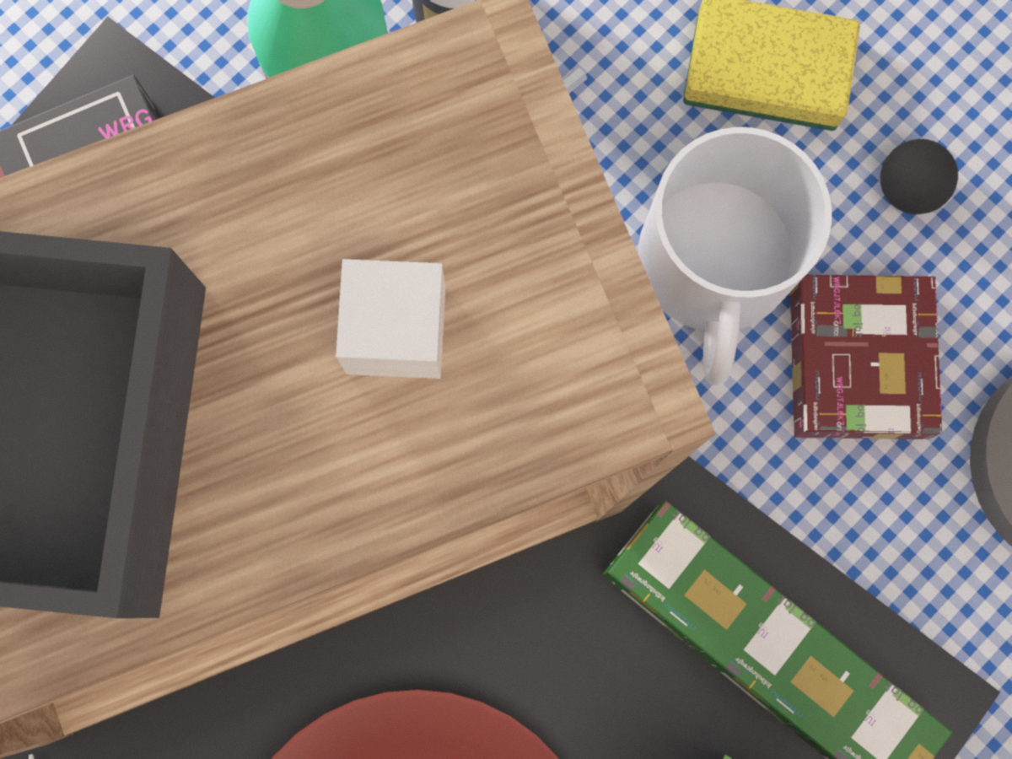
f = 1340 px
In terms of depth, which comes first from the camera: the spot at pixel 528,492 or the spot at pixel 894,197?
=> spot at pixel 528,492
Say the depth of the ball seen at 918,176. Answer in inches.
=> 27.4
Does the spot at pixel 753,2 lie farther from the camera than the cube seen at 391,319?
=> Yes
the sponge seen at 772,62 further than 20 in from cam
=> Yes
